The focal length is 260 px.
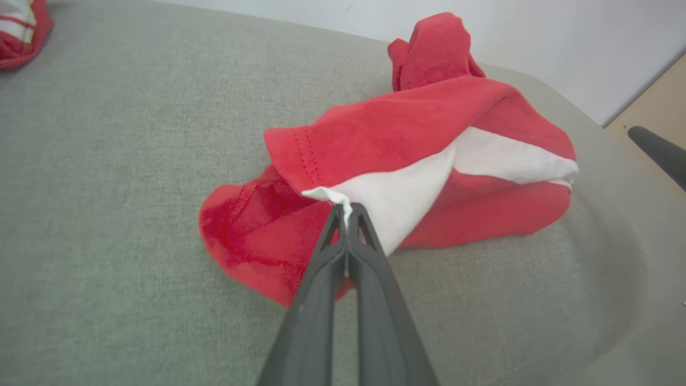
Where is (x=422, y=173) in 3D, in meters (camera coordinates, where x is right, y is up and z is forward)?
(0.041, 0.017, 0.136)

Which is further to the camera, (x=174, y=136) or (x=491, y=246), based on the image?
(x=491, y=246)

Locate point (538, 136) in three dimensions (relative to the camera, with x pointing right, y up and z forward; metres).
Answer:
(0.164, 0.058, 0.214)

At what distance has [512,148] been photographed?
0.200 metres

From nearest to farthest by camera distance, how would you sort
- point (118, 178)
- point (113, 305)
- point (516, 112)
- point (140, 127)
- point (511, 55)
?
point (113, 305), point (118, 178), point (140, 127), point (516, 112), point (511, 55)

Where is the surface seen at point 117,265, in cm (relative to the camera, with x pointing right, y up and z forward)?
(-11.5, -3.0, 12.7)

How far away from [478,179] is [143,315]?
20.9 centimetres

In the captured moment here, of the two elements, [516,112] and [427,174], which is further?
[516,112]

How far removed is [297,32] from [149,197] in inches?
11.59

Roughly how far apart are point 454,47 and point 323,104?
0.116 metres

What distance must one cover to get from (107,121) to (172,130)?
0.133 ft

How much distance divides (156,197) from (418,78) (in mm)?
205

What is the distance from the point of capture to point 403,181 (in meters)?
0.131

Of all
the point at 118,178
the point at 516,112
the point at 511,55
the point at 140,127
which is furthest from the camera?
the point at 511,55

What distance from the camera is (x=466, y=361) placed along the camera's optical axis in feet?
0.511

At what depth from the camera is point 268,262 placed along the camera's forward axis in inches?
5.18

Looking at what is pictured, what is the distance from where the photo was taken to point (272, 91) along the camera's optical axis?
0.229 metres

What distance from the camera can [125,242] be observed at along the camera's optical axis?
13.3cm

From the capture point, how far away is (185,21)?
0.276m

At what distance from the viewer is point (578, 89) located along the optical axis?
2.919 ft

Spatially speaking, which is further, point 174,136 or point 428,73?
point 428,73

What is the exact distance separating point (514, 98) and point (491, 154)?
0.053 metres

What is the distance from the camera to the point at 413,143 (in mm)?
137
